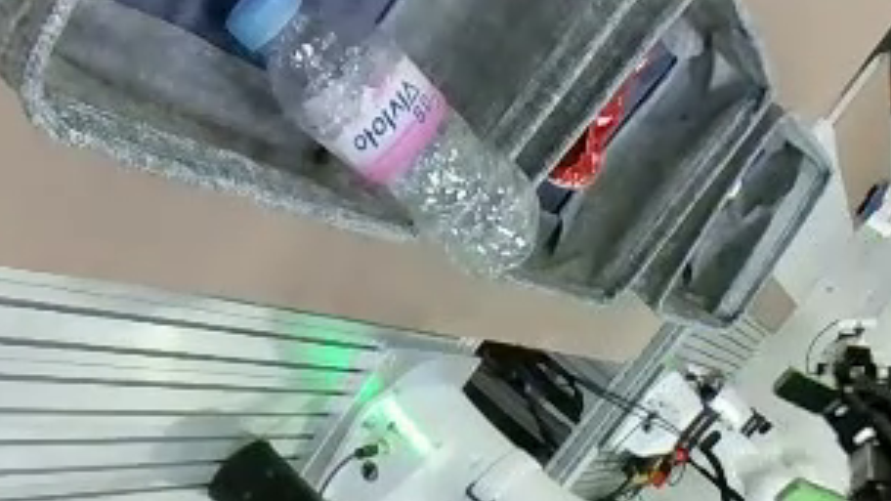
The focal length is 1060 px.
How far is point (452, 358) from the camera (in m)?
1.233
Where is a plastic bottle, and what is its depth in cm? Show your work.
Location: (356, 92)
Edge pixels: (352, 165), (427, 79)
Size in the image = √((427 - 352)² + (165 - 79)²) = 114 px
True size ≈ 4.9 cm
Depth = focal length · true size / size in the image = 1060 · 4.9 / 114 = 45.6 cm
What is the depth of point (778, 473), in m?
2.157
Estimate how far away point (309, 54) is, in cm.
41.6
